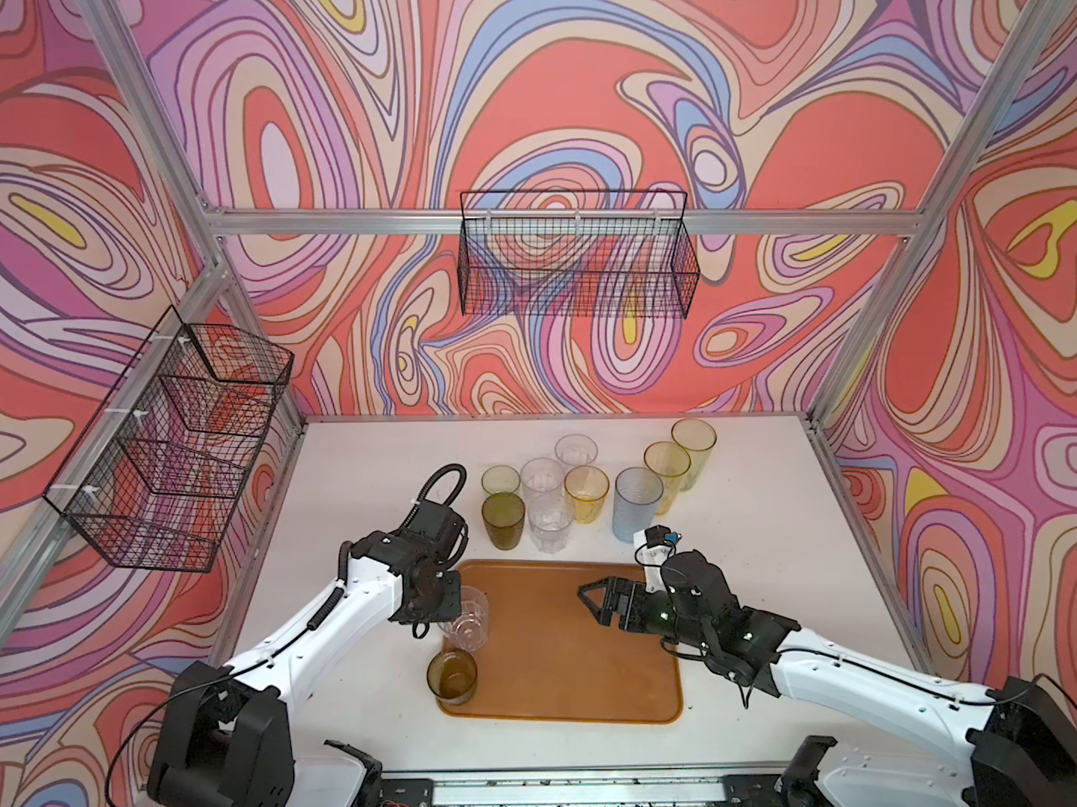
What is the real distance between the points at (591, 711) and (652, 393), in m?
0.691
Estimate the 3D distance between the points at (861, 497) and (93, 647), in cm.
132.3
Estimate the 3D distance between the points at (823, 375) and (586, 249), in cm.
61.7
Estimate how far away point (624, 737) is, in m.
0.817
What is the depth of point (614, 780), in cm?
78.7
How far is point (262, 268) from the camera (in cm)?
98.4
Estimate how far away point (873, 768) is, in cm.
58.9
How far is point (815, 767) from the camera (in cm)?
65.0
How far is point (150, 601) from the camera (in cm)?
80.5
